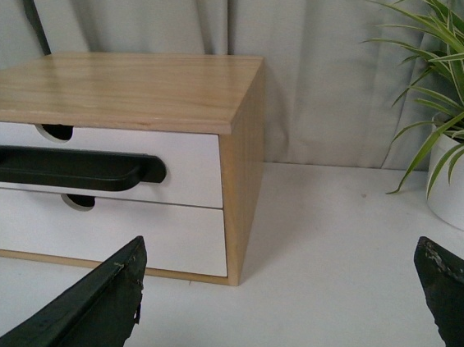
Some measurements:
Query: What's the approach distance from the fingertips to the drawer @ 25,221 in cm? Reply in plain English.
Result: Approximately 22.0 cm.
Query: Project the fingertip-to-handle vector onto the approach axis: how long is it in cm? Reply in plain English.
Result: Roughly 17.4 cm ahead of the tips.
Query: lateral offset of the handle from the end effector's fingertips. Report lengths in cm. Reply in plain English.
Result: Maybe 14.3 cm to the left.
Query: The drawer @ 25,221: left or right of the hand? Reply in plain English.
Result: Left for the drawer @ 25,221.
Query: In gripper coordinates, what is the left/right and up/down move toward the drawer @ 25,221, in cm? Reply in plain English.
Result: It's 26.6 cm to the left and 16.9 cm down in the gripper's frame.
